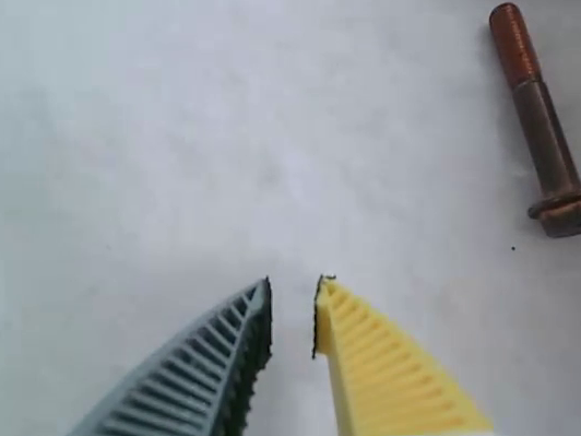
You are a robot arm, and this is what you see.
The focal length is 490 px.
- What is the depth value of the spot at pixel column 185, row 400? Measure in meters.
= 0.090
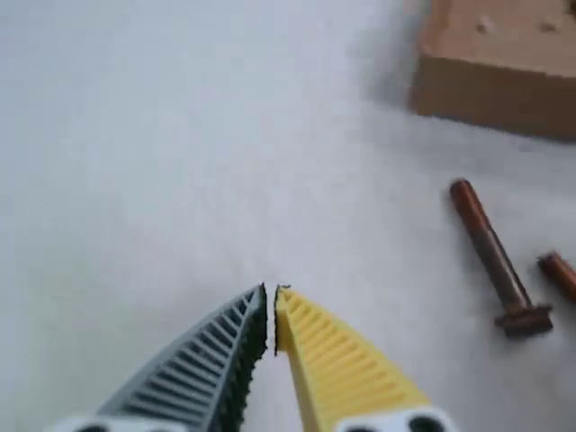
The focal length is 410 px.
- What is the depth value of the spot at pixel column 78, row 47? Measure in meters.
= 0.320
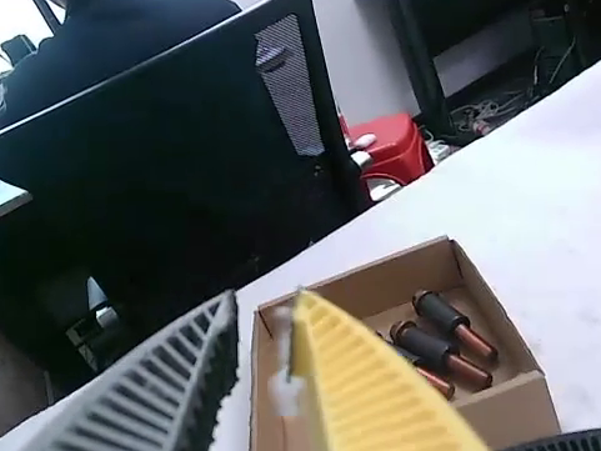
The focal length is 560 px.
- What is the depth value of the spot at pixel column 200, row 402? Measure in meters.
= 0.092
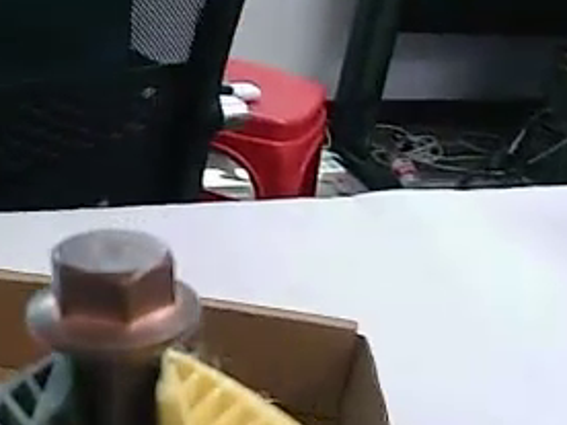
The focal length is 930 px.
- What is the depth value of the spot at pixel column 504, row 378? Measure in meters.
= 0.462
